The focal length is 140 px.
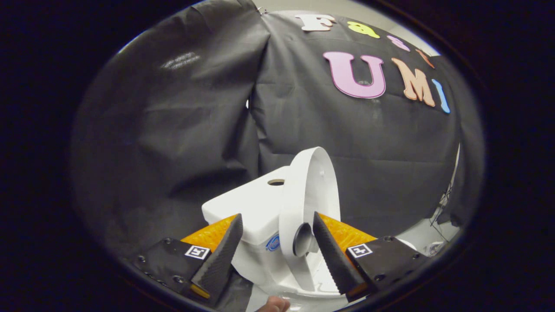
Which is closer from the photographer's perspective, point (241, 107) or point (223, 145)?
point (223, 145)

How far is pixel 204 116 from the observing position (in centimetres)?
31.6

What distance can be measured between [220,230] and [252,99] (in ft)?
1.990

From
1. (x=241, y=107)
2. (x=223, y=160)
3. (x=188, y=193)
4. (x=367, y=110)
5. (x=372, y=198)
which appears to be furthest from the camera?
(x=372, y=198)

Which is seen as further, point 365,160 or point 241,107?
point 365,160

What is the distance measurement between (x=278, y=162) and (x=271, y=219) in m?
0.448

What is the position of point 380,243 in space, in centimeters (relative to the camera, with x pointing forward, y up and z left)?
(6.2, -6.4, -6.8)

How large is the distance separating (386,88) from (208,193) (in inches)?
32.64

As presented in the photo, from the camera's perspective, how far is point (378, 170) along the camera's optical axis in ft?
1.779

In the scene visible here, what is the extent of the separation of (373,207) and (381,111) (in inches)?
21.25

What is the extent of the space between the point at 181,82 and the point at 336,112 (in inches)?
22.51

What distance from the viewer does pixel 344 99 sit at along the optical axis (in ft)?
1.674

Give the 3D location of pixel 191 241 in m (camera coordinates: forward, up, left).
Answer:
(0.076, -0.070, 0.069)

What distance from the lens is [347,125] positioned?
21.09 inches

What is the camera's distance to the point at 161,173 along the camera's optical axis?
21.7cm

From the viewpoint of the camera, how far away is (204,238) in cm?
8.5

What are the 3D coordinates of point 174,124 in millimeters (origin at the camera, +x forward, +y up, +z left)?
(247, 99, 244)

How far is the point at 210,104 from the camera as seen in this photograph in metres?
0.332

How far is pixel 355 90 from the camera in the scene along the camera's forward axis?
19.01 inches

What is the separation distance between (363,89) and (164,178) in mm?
768

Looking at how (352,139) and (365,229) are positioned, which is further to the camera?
(365,229)

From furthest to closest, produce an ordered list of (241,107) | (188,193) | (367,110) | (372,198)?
(372,198) > (367,110) > (241,107) > (188,193)

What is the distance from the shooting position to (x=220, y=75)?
1.098 ft
